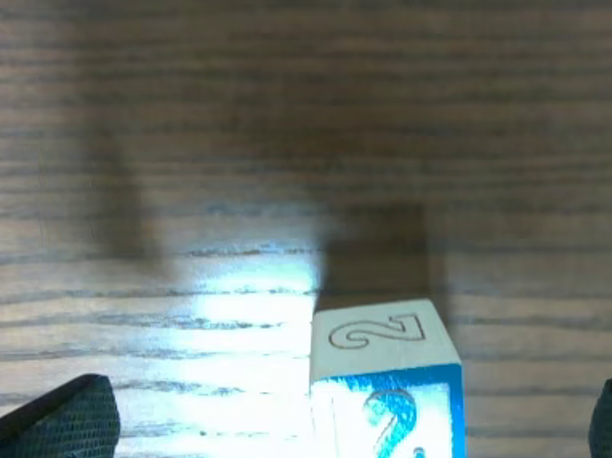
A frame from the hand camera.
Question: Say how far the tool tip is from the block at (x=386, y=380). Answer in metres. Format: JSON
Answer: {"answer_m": 0.009}

